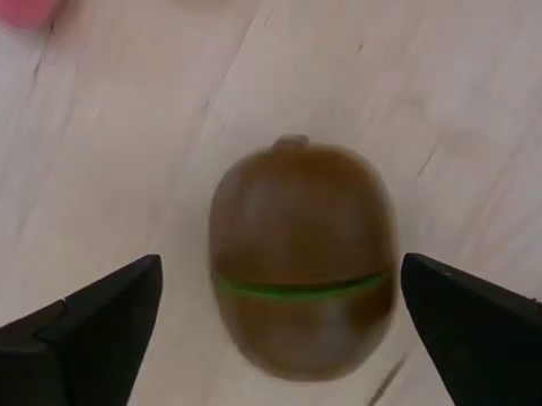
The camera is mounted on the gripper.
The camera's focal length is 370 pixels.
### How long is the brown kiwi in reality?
3.0 inches

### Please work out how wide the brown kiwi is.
2.0 inches

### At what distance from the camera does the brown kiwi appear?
3.5 inches

